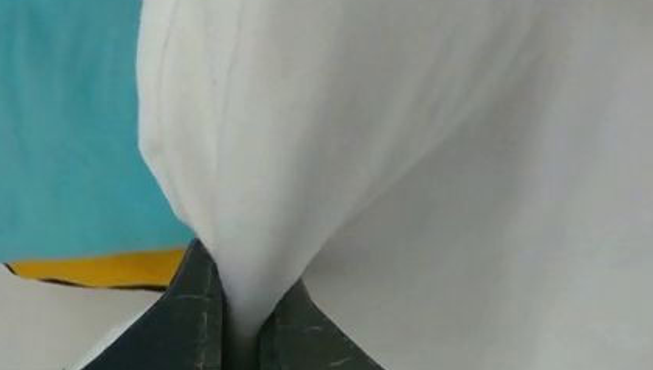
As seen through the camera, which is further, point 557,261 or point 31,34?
point 31,34

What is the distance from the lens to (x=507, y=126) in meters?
0.236

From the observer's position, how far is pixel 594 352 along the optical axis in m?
0.241

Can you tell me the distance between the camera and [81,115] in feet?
0.844

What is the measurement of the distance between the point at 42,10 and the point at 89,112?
61mm

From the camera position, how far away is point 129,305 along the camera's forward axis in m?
0.357

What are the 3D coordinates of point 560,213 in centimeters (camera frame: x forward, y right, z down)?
(24.2, 7.9, 1.0)

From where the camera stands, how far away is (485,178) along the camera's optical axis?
0.238 metres

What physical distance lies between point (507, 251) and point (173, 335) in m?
0.174

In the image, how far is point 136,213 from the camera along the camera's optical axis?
0.788ft

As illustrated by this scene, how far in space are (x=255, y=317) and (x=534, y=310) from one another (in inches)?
6.65

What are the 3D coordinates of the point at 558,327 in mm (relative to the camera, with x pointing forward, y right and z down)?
(244, 79, 49)

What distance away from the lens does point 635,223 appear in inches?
9.34

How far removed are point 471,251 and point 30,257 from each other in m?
0.180

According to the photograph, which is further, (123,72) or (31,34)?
(31,34)

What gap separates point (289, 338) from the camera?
9.1 cm

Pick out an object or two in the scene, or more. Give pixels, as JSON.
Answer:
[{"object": "white t-shirt", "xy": [443, 36]}]
